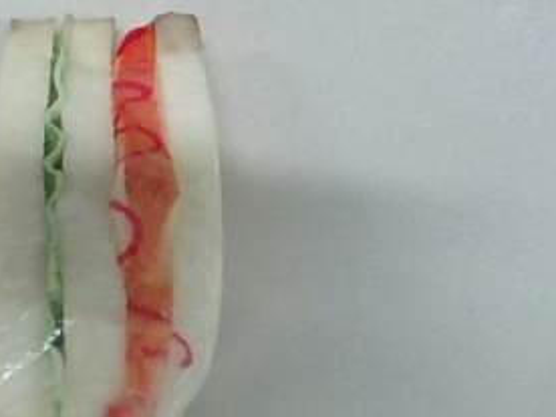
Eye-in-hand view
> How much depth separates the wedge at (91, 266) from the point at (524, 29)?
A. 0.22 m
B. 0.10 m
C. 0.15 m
B
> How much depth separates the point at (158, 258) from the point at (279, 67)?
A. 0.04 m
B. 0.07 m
B
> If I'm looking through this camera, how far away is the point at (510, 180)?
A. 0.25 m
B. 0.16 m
A
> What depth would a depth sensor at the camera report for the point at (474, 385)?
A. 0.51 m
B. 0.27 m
B
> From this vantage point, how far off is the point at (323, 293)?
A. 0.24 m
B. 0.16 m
A
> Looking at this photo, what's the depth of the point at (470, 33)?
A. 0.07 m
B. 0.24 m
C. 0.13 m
B
